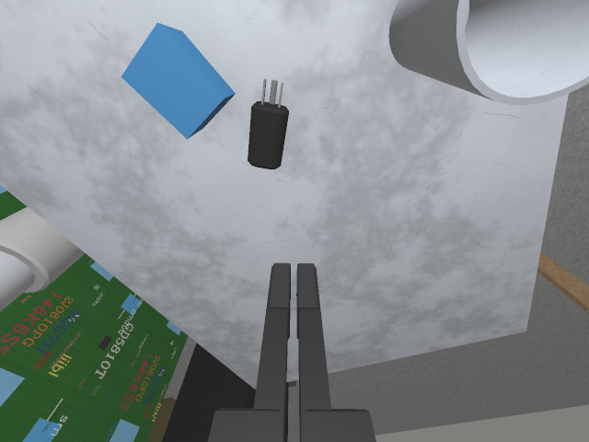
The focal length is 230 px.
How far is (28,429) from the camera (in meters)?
0.37

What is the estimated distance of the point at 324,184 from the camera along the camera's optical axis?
23.7 centimetres

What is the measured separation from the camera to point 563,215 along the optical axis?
129.0cm

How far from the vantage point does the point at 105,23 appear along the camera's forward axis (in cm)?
16.7

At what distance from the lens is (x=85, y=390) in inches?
17.82

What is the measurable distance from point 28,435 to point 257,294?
0.44 meters

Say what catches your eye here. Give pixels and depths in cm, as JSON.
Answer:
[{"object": "block", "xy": [178, 80], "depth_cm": 15.5}, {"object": "charger", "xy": [268, 130], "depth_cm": 17.8}, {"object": "cup", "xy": [498, 46], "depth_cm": 14.0}]

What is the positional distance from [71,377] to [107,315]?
12.3cm

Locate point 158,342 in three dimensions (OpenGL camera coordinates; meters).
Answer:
(-0.369, -0.329, -0.628)

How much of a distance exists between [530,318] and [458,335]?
2188 millimetres

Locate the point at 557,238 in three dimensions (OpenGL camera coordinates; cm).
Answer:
(156.2, -10.1, -137.5)

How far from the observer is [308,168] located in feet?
0.75

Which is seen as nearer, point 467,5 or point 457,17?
point 457,17

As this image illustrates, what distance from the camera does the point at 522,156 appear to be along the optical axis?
0.22 metres

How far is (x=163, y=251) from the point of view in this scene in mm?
285

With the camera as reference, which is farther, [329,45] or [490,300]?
[490,300]

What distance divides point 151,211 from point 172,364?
1.945ft

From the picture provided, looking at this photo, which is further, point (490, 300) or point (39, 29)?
point (490, 300)
